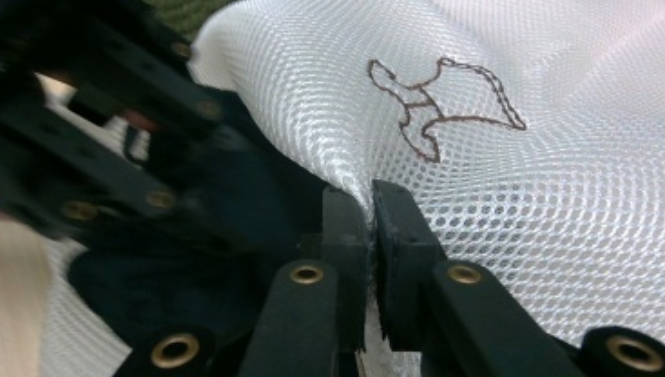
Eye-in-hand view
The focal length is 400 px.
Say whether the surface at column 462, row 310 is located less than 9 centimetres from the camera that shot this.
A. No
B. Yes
B
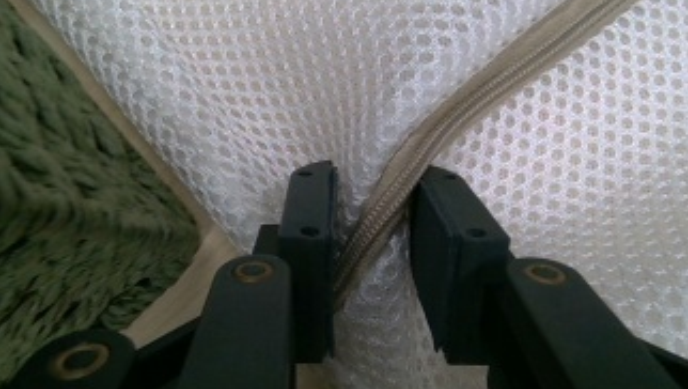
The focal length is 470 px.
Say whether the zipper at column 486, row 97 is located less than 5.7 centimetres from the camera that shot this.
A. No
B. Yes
A
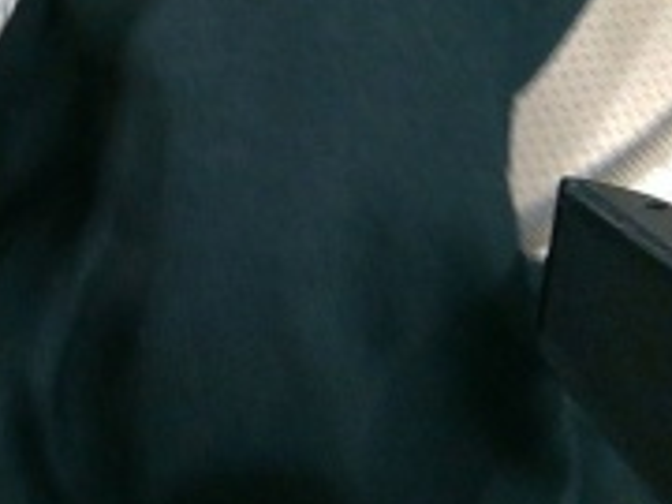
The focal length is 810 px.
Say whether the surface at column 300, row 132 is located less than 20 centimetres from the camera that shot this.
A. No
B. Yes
B
